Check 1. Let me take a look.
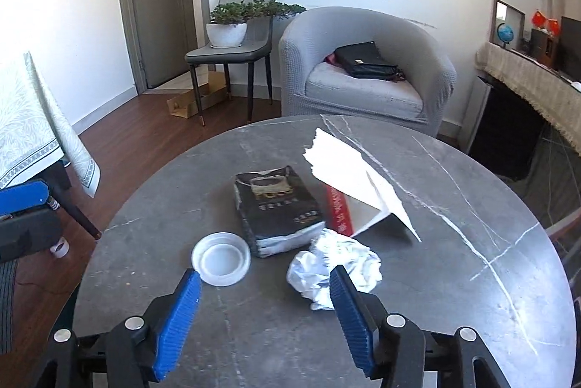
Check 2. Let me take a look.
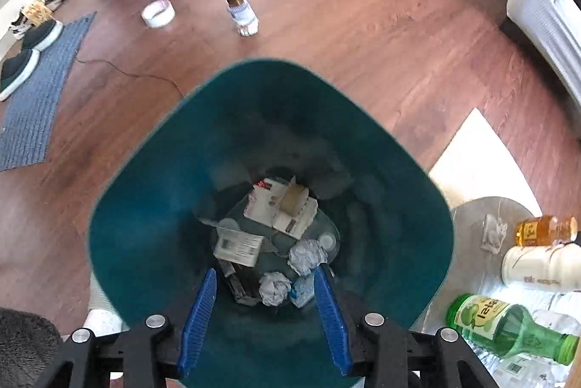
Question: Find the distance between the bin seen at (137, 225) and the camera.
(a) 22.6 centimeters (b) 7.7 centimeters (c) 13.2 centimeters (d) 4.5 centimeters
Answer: a

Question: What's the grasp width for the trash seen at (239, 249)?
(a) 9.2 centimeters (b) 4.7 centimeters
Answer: b

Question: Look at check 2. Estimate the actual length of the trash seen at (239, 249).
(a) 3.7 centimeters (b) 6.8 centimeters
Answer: b

